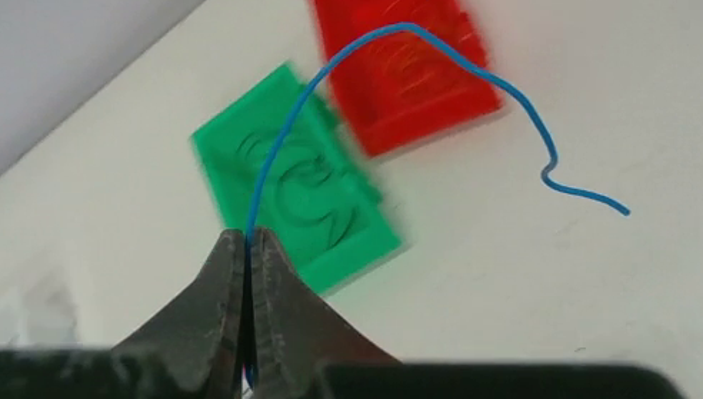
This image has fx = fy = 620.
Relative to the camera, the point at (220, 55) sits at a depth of 67.2 centimetres.
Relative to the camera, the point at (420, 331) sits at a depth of 51.0 centimetres.
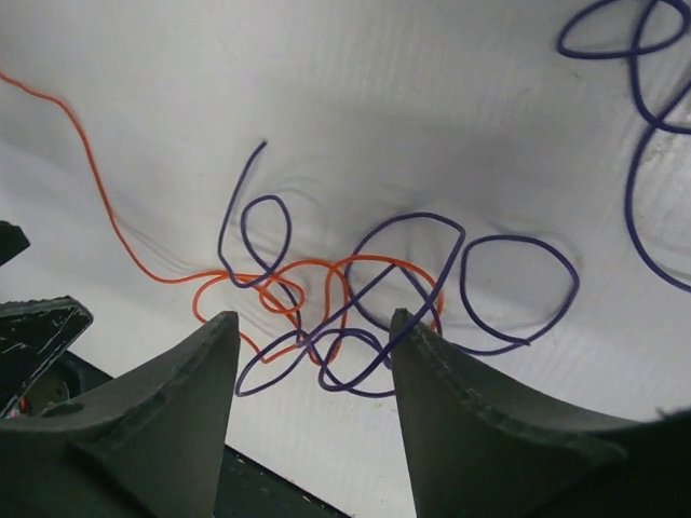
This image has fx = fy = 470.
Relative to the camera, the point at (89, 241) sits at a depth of 25.6 centimetres.
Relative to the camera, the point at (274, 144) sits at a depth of 18.6 centimetres.
